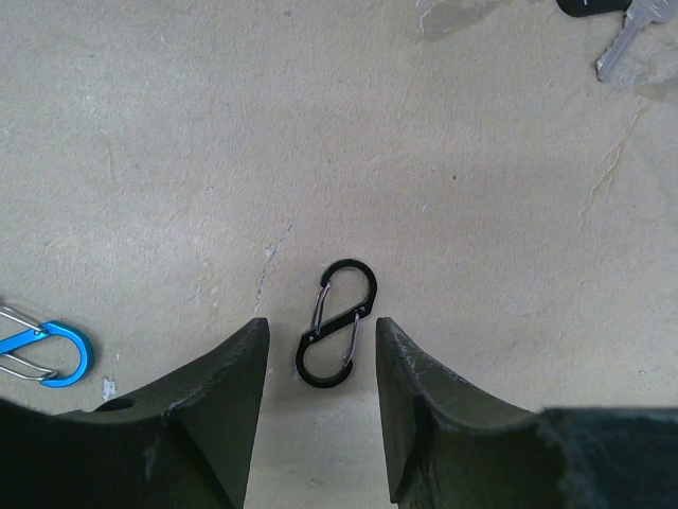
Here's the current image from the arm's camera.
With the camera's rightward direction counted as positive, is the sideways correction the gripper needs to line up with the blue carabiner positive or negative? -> negative
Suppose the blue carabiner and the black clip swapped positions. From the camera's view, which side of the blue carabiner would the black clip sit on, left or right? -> left
